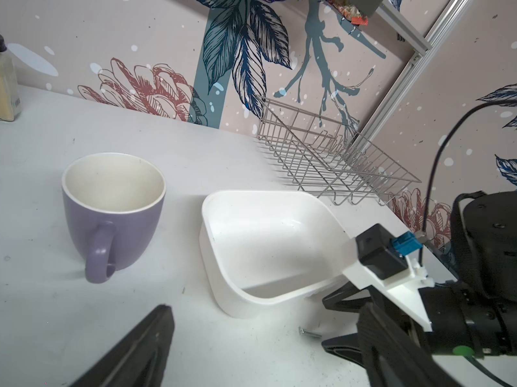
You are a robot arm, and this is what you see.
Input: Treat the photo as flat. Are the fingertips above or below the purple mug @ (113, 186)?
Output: below
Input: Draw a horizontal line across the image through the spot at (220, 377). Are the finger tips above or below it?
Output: above
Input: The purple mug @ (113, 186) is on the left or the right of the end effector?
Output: left
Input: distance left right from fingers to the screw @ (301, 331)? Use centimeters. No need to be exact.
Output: right: 5 cm
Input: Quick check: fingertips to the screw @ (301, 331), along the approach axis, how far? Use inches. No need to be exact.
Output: about 4 in
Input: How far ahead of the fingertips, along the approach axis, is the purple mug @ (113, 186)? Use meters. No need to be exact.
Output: about 0.16 m
